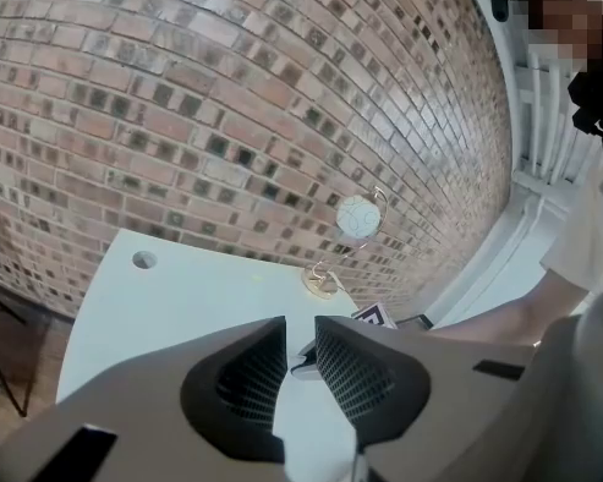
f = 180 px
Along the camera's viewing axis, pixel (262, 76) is 34 centimetres out.
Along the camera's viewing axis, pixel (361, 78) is 41 centimetres out.
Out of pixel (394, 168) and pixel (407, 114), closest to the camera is pixel (407, 114).
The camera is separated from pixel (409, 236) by 102 centimetres.
